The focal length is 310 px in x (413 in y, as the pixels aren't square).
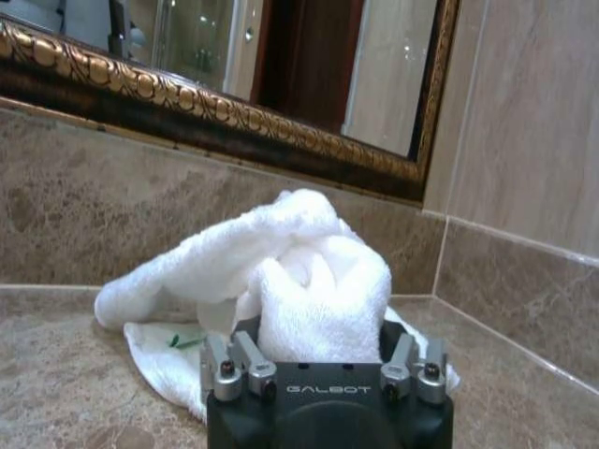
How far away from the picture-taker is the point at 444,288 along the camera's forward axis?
51.2 cm

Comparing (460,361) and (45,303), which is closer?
(45,303)

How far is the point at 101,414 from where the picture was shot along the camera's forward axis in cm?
16.3

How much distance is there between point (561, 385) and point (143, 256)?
17.95 inches

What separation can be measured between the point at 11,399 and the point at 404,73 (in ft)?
2.020

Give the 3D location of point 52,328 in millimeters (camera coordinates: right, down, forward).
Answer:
(-178, 54, 212)

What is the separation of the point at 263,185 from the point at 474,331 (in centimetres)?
33.2

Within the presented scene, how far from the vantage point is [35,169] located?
237mm

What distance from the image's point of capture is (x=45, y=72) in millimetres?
236

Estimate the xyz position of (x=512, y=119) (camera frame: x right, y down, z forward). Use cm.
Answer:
(32.2, -12.5, 46.9)

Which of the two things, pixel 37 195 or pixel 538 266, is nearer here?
pixel 37 195

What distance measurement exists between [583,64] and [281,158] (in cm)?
41.5

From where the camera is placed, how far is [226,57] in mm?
426

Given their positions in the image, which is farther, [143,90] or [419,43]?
[419,43]

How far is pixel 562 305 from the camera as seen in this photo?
384mm

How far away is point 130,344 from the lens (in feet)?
0.672

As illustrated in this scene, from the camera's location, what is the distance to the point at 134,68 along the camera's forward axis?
0.267 meters
